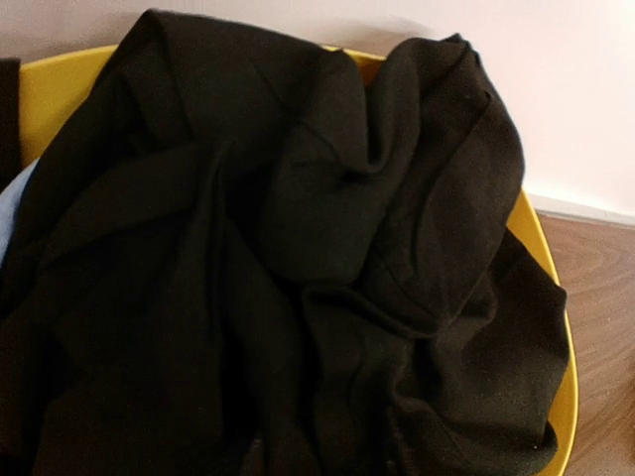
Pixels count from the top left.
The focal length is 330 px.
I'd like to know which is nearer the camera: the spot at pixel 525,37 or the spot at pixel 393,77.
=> The spot at pixel 393,77
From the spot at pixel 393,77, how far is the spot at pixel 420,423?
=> ~10.8 cm
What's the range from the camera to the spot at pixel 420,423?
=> ~8.1 cm
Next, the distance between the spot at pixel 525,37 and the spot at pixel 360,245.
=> ~15.9 cm
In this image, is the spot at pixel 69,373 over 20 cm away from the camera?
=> No
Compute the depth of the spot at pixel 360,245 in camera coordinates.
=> ~9.0 cm
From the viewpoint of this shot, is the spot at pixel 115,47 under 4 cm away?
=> No
